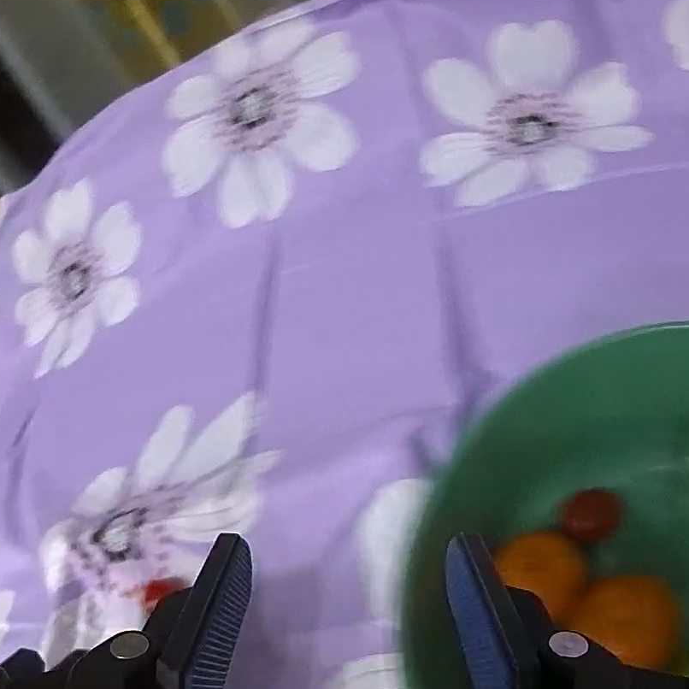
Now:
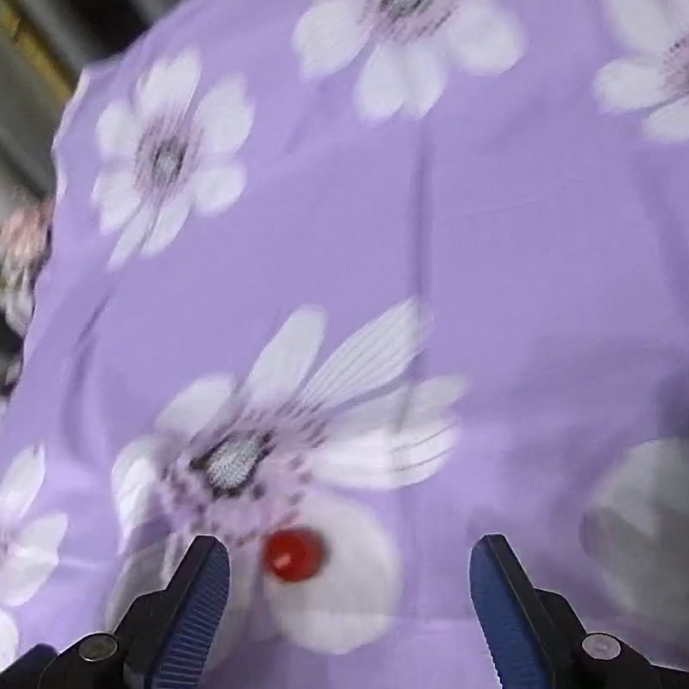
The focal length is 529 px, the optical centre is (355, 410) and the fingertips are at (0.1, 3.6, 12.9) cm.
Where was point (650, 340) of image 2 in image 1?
[421, 397]
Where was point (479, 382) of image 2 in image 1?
[291, 450]
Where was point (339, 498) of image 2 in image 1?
[193, 552]
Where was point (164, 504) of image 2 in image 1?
[76, 571]
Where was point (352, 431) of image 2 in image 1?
[195, 501]
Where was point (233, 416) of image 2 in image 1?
[125, 497]
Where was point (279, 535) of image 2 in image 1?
[154, 585]
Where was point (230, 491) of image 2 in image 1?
[119, 555]
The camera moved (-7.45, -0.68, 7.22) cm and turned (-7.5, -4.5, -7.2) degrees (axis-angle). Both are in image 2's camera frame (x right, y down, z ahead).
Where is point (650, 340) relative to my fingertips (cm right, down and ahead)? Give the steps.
In image 1: (421, 397)
Lens distortion: too large to triangulate
Estimated depth ≈ 21.5 cm
Right of the camera ≈ 13.6 cm
Down from the camera ≈ -3.2 cm
Offset = (right, down, depth) - fingertips = (13.6, -3.2, 21.5) - (0.1, 3.6, 12.9) = (13.5, -6.8, 8.6) cm
Between the fingers? no
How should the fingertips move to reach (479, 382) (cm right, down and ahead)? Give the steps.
In image 1: (291, 450)
Lens distortion: small
Without the rotation = (291, 450) rotated by (7.5, 4.5, 7.2) degrees = (333, 375)
Disparity in x = 333 - 479 = -146 px
Pixels from centre = 333 - 355 = -22 px
Depth = (focal length × move right - pixels from centre × move ahead) / disparity = (529 × (-7.45) - (-22) × 7.22) / (-146) = (-3941.05 - (-158.84)) / (-146) = -3782.21 / (-146) = 25.9 cm
Right of the camera = (x - centre x) × depth / focal length = (479 - 355) × 25.9 / 529 = 6.1 cm
Down from the camera = (y - centre y) × depth / focal length = (382 - 410) × 25.9 / 529 = -1.4 cm
Offset = (right, down, depth) - fingertips = (6.1, -1.4, 25.9) - (0.1, 3.6, 12.9) = (6.0, -5.0, 13.0) cm
Between the fingers? no
